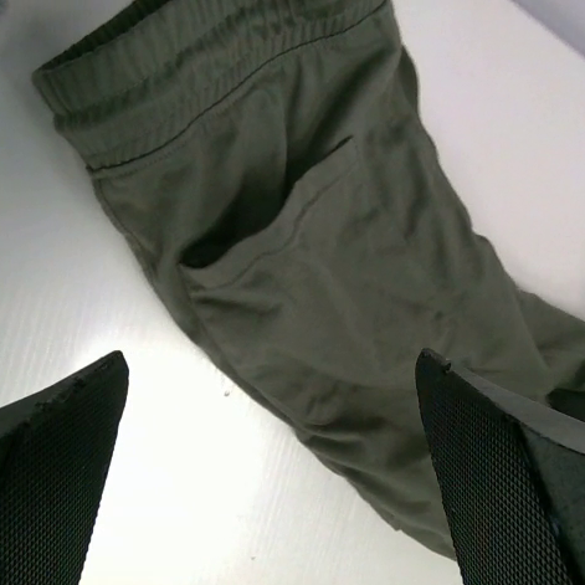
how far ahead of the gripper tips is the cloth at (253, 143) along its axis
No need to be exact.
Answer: Something like 14 centimetres.
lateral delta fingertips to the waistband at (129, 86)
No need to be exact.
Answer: About 6 centimetres to the left.
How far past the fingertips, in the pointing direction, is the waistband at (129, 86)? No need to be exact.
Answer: The waistband at (129, 86) is 12 centimetres ahead.
